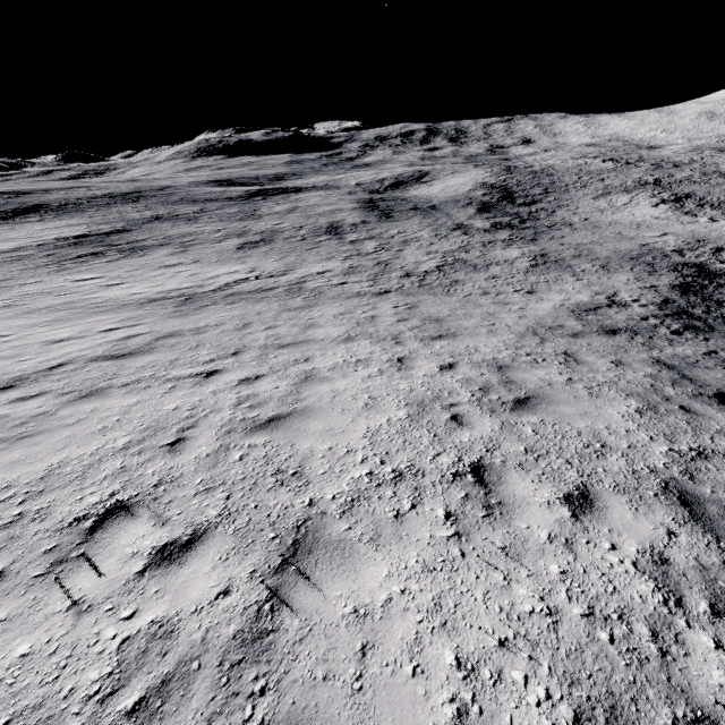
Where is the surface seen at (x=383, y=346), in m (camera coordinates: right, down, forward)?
(0.54, -0.42, 9.27)

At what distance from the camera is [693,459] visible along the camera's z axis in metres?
4.71

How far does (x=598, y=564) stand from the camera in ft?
10.3

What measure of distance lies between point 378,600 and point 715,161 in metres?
81.9

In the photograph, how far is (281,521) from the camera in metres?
3.68

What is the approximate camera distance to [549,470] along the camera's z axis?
4.39 meters

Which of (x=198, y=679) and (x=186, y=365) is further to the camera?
(x=186, y=365)

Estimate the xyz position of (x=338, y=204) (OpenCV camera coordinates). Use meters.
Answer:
(-3.04, -19.74, 45.28)

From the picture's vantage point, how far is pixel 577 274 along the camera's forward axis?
64.5ft

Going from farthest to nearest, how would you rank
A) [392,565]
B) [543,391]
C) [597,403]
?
1. [543,391]
2. [597,403]
3. [392,565]

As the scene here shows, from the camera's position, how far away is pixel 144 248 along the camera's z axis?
2903 centimetres

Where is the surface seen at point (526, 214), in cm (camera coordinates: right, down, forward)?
(1767, -1596, 3912)

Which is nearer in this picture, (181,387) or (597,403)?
(597,403)

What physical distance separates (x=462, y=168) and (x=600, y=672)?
8035 cm

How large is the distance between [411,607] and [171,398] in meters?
5.58

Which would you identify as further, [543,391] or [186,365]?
[186,365]

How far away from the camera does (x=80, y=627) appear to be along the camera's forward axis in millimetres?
2758

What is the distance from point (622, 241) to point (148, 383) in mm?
32811

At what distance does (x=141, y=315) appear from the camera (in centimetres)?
1328

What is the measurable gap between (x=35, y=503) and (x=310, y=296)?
1239 cm

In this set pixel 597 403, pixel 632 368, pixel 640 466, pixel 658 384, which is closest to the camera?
pixel 640 466

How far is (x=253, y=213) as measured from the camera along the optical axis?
42188mm

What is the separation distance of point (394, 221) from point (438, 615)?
37.0m
